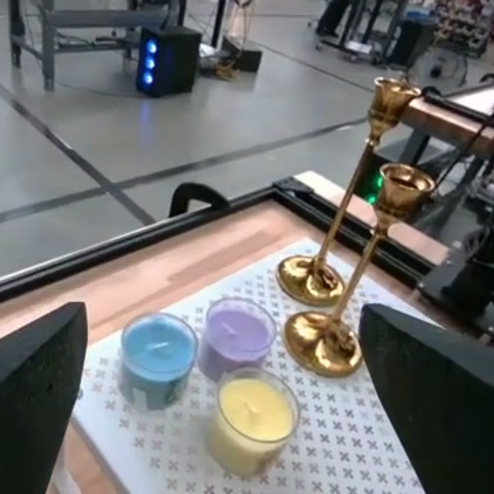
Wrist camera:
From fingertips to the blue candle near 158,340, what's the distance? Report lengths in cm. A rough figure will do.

20

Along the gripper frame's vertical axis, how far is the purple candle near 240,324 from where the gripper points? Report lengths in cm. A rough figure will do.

down by 10

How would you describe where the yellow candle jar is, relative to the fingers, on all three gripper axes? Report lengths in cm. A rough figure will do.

right by 3, down by 13 and forward by 12

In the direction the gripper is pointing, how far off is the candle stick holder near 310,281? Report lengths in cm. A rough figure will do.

29

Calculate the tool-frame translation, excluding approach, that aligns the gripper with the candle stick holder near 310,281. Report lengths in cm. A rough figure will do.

right by 11 and down by 11

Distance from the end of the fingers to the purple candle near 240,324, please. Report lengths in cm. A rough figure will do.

21

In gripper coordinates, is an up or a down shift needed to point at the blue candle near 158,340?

down

